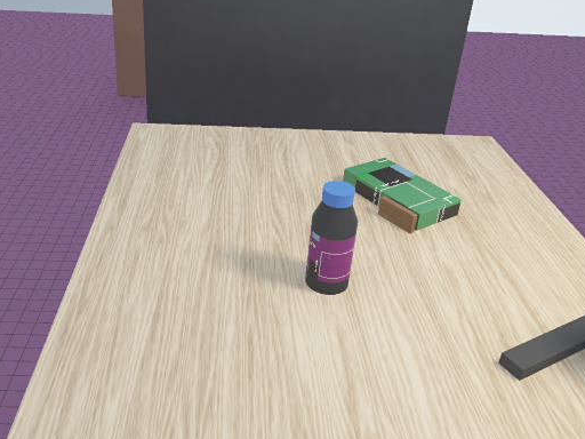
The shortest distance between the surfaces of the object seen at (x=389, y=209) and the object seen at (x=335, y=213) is 5 in.
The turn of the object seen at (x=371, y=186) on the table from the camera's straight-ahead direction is 40 deg.
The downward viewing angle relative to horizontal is 31 deg.
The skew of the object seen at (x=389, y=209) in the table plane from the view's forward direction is 42 deg.
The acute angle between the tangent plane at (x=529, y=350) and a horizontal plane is 0 deg.
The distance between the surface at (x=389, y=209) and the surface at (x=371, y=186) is 2 in.
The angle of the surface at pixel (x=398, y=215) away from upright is 1 deg.
